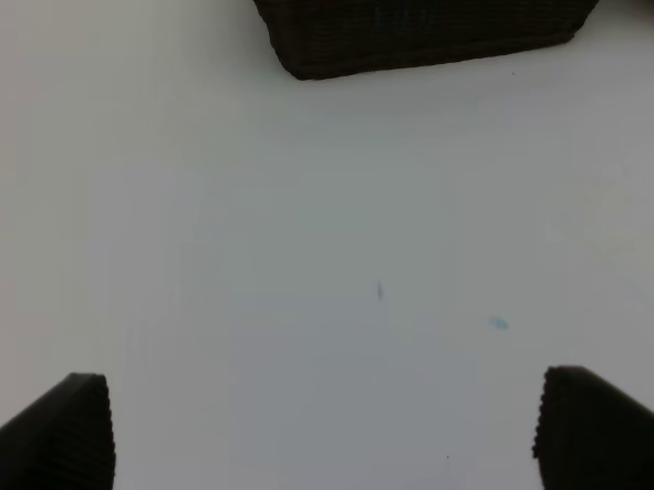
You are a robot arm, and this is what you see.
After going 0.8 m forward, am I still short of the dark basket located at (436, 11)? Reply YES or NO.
NO
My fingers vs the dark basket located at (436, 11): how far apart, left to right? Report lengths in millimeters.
86 mm right
